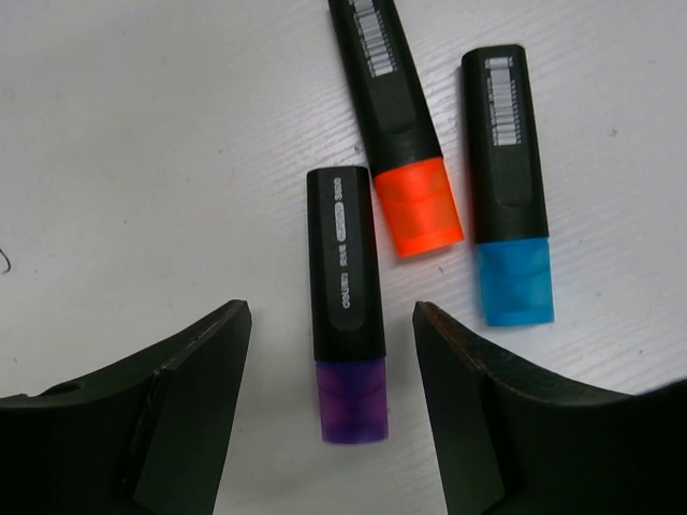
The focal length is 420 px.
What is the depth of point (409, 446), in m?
0.17
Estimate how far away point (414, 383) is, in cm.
17.0
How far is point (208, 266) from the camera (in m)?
0.17
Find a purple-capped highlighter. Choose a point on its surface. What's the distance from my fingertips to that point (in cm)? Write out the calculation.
Where the fingertips would meet: at (329, 309), depth ≈ 14.9 cm
Purple-capped highlighter: at (345, 270), depth ≈ 15.6 cm
Forward = object depth − fingertip depth = 15.6 − 14.9 = 0.7 cm
Right of the fingertips ≈ 0.5 cm
Down from the fingertips ≈ -1.3 cm
Straight-line distance = √(forward² + right² + down²) = √(0.7² + 0.5² + (-1.3)²) = 1.6 cm
